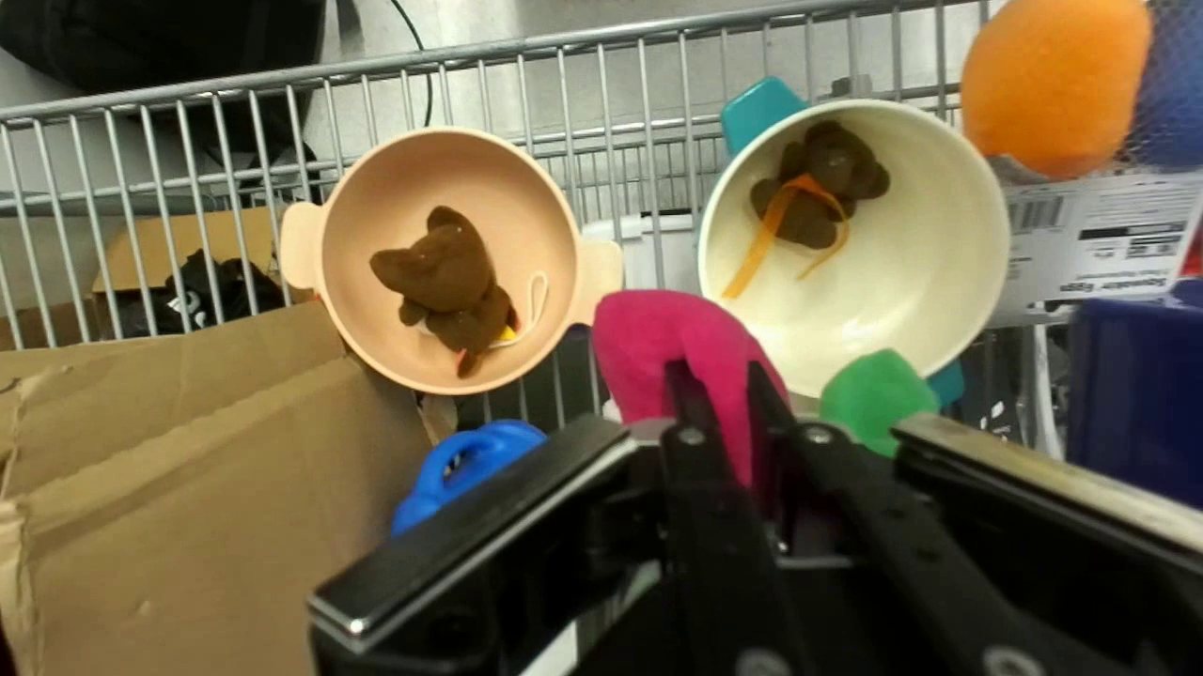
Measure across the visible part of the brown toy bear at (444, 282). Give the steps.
Real size ~ 5.8 cm
Opposite edges: (415, 243), (490, 344)
Apparent size = sqrt((490 - 415)**2 + (344 - 243)**2) = 126 px
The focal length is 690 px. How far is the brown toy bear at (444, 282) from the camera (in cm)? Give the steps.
Distance = focal length * real size / apparent size = 690 * 5.8 / 126 = 31.8 cm
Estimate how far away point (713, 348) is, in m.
0.172
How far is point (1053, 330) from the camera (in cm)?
33.6
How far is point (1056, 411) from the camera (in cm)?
34.2
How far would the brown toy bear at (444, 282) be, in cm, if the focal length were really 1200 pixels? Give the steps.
Distance = focal length * real size / apparent size = 1200 * 5.8 / 126 = 55.2 cm
